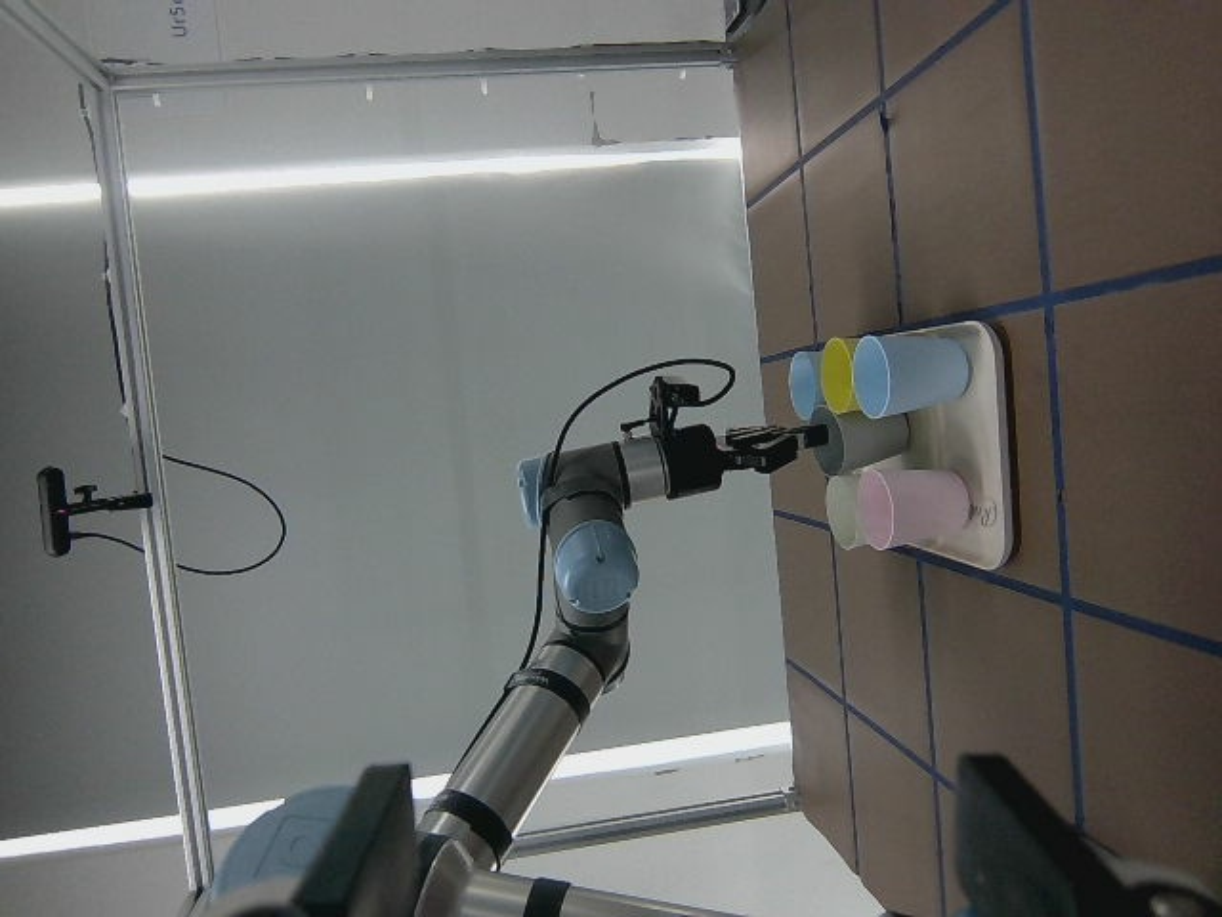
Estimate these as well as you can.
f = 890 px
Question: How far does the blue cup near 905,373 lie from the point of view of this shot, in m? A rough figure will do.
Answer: The z-distance from the camera to the blue cup near 905,373 is 0.79 m.

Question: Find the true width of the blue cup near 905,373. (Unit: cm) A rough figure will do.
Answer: Measured across, the blue cup near 905,373 comes to 7 cm.

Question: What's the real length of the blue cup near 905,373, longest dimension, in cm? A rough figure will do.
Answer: Lengthwise, the blue cup near 905,373 comes in at around 10 cm.

